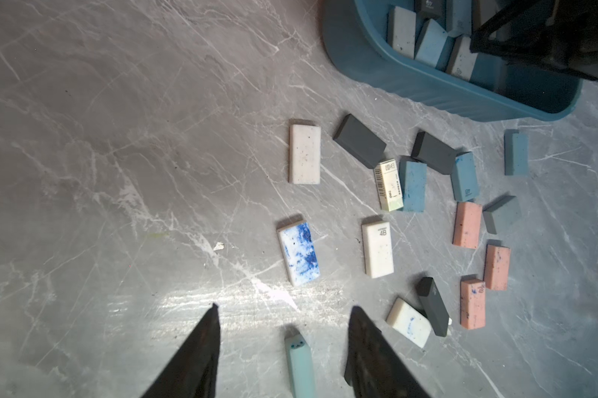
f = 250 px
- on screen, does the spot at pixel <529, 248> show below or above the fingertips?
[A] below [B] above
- [B] above
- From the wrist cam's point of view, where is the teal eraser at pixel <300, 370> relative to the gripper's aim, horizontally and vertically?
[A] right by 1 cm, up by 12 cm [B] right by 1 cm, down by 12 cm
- [B] right by 1 cm, down by 12 cm
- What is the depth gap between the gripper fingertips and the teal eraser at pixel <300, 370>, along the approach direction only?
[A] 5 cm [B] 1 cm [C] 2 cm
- [A] 5 cm
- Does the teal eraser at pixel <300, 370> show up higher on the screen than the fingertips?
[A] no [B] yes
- [A] no
